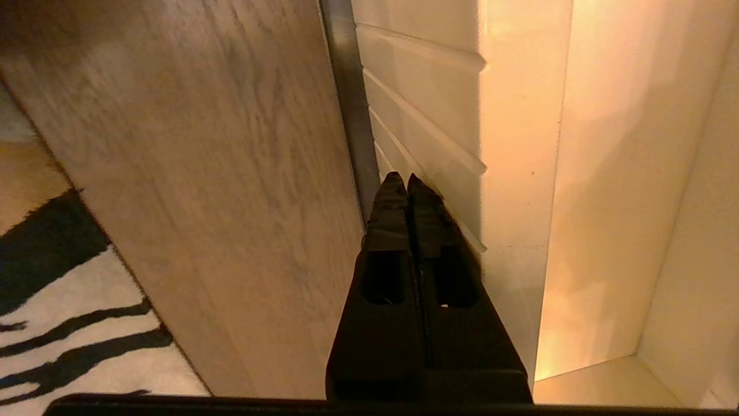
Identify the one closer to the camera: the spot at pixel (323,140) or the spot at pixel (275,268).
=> That's the spot at pixel (323,140).
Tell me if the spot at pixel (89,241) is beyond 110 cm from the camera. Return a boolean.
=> false
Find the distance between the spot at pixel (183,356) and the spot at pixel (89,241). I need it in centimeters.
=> 24.4 cm or so.
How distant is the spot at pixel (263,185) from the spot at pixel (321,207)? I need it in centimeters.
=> approx 8.7 cm
